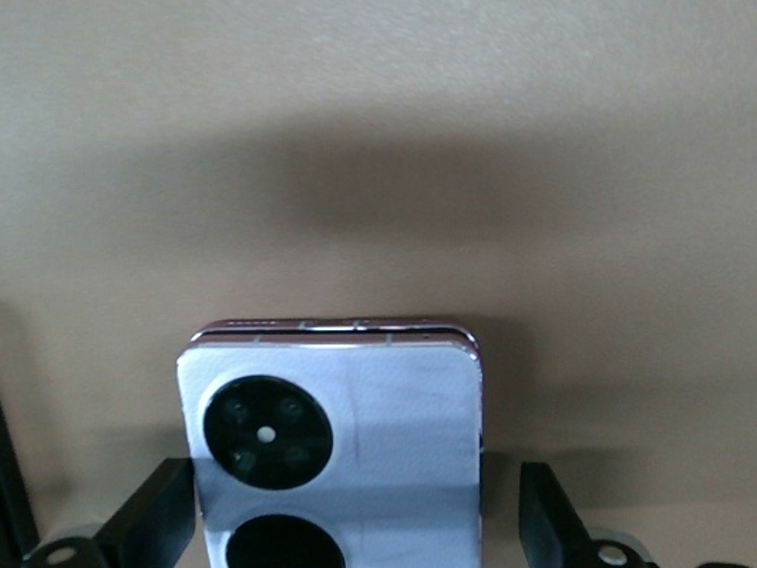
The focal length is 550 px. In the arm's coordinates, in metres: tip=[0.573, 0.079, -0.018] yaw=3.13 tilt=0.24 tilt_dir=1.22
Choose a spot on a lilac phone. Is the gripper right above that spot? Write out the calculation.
Lilac phone: at (340, 451)
Going straight down, the gripper lands at: (359, 473)
Gap right in the image ≈ 0.000 m
Gap up in the image ≈ 0.024 m
Image right, in the arm's axes = (cos(yaw), sin(yaw)) = (cos(3.13), sin(3.13)) = (-1.000, 0.012)
Image up, in the arm's axes = (-sin(yaw), cos(yaw)) = (-0.012, -1.000)
Move = gap right · image right + gap up · image up = 0.000 · (-1.000, 0.012) + 0.024 · (-0.012, -1.000) = (0.000, -0.024) m
Goal = tip + move = (0.573, 0.079) + (0.000, -0.024) = (0.573, 0.055) m
Distance to move = √(0.000² + (-0.024)²) = 0.024 m
Lined up (within 0.02 m)? 0.024 ≥ 0.02, so no
